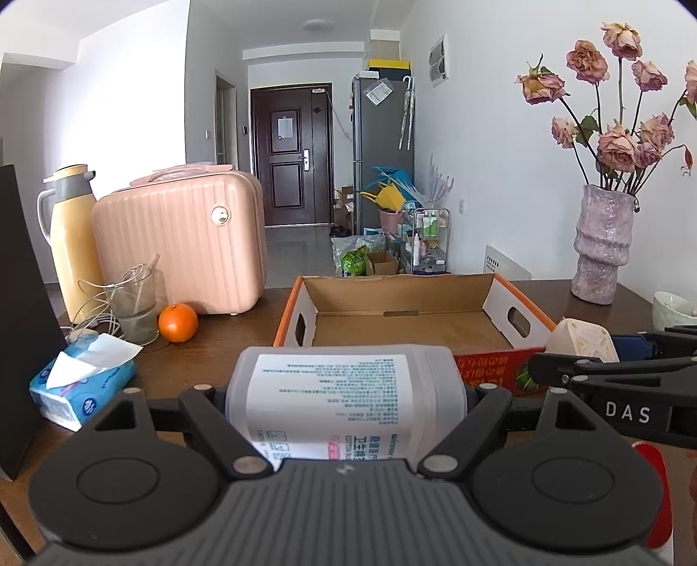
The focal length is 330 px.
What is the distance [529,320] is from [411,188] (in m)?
2.095

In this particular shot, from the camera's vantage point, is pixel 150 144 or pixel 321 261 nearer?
pixel 150 144

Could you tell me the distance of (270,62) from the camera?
374.2 cm

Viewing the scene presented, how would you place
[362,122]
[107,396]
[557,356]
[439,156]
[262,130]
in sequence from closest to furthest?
[557,356]
[107,396]
[439,156]
[362,122]
[262,130]

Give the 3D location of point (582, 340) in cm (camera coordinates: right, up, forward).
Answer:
(13.9, -2.9, 15.5)

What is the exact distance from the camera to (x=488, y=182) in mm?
1470

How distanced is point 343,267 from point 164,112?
205.6 centimetres

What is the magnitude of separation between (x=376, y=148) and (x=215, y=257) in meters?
2.713

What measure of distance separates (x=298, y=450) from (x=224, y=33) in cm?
422.3

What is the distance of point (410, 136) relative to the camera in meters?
2.778

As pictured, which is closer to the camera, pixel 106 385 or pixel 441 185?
pixel 106 385

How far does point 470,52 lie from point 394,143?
1465mm

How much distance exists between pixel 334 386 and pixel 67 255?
0.636 m

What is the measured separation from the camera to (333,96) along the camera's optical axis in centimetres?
403.9

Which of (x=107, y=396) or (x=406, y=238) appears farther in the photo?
(x=406, y=238)

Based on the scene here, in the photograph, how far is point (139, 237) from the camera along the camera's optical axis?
450 millimetres

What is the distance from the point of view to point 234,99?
3.418m

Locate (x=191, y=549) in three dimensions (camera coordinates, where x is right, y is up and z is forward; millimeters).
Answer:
(-24, -39, 33)

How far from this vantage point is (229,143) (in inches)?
140.61

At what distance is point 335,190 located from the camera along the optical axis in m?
4.615

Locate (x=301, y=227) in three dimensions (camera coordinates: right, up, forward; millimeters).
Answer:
(-664, 925, 4701)

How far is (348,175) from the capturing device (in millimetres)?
4532

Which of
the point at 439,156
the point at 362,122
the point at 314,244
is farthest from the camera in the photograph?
the point at 314,244
